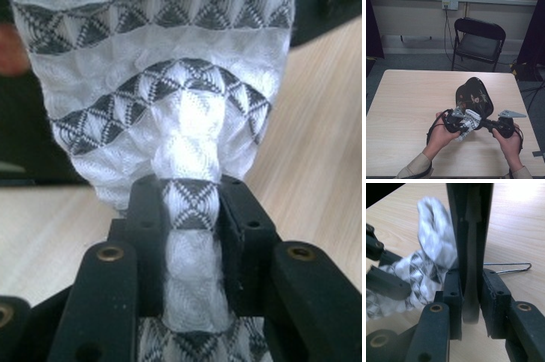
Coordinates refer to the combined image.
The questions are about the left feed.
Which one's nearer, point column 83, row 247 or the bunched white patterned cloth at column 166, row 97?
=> the bunched white patterned cloth at column 166, row 97
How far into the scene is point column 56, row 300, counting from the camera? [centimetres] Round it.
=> approximately 7 centimetres
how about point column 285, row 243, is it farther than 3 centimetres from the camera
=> yes
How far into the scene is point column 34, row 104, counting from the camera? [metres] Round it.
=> approximately 0.13 metres
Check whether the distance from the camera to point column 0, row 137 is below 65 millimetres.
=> no
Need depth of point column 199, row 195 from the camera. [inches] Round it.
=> approximately 3 inches
